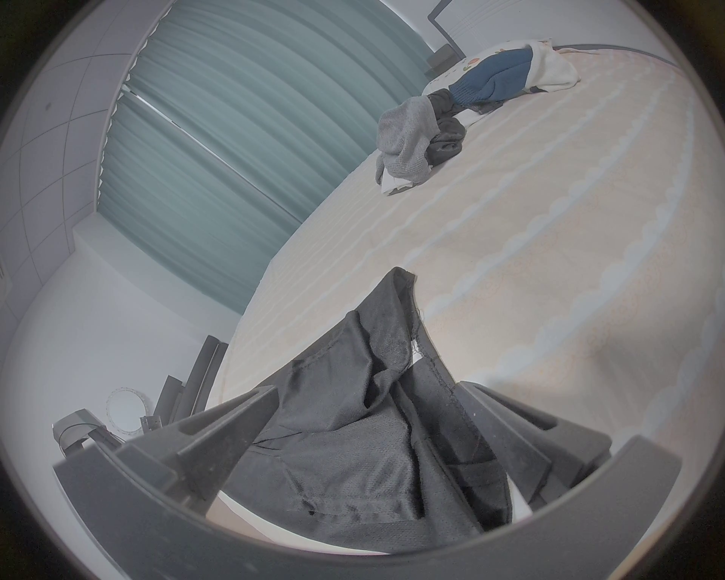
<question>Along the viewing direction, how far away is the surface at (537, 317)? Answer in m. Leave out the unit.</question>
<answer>0.099</answer>
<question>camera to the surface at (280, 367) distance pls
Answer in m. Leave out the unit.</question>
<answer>0.322</answer>
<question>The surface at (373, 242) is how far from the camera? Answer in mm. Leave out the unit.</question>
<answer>319</answer>
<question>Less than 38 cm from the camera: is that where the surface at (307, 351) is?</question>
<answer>Yep.</answer>
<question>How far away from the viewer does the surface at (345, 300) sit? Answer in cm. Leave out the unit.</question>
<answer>28.4</answer>
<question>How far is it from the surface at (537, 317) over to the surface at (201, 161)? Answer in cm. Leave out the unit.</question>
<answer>209.2</answer>
